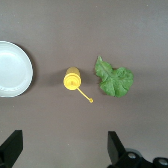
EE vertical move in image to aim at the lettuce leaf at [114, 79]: up
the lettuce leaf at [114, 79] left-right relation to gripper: right
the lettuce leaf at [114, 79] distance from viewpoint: 52 cm
